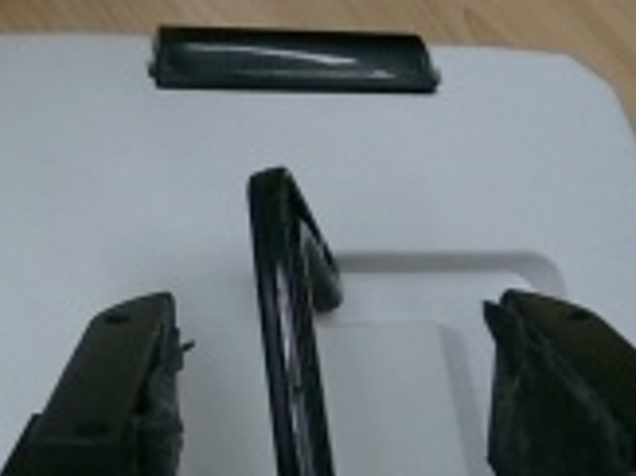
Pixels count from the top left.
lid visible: 1
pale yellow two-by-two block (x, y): Not found
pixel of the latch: 290,56
